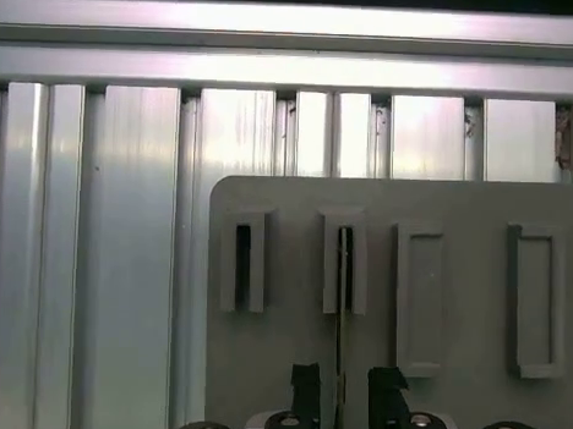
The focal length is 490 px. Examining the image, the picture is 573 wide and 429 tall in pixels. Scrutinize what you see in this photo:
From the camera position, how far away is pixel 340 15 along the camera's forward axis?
0.659 ft

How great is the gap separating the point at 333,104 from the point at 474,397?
132 millimetres

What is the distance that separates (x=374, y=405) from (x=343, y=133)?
10.8 cm

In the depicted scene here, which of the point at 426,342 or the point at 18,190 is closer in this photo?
the point at 426,342

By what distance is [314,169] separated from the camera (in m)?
0.202

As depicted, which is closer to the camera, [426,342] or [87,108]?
[426,342]

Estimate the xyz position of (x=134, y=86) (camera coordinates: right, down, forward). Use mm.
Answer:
(-64, -54, 206)

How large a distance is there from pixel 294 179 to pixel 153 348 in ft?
0.295

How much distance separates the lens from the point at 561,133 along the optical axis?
20.1 cm

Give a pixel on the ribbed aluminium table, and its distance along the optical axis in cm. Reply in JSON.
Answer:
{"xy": [83, 265], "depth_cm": 20.4}

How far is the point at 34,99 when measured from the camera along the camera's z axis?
20.4cm

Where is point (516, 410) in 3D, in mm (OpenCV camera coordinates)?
(92, 78, 190)

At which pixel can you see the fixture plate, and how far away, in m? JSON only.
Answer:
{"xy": [474, 229], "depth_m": 0.191}

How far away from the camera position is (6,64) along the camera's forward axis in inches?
8.03

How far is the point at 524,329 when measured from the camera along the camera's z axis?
0.599 feet

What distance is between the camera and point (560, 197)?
0.627ft

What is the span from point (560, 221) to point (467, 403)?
0.082m

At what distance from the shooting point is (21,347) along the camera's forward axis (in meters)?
0.203
